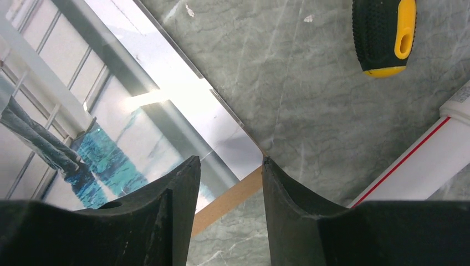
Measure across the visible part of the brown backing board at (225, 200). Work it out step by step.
Physical size ≈ 1.4 cm
Endpoints: (221, 194), (232, 209)
Size in pixels = √((232 − 221)² + (209 − 194)²) = 19 px
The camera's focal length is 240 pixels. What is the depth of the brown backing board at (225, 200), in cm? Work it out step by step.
Distance = focal length × physical size ÷ size in pixels = 240 × 1.4 ÷ 19 = 17.7 cm
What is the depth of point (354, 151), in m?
0.162
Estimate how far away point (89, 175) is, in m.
0.196
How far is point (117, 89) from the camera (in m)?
0.175
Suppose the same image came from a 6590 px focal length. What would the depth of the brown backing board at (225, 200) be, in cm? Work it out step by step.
Distance = focal length × physical size ÷ size in pixels = 6590 × 1.4 ÷ 19 = 485.6 cm
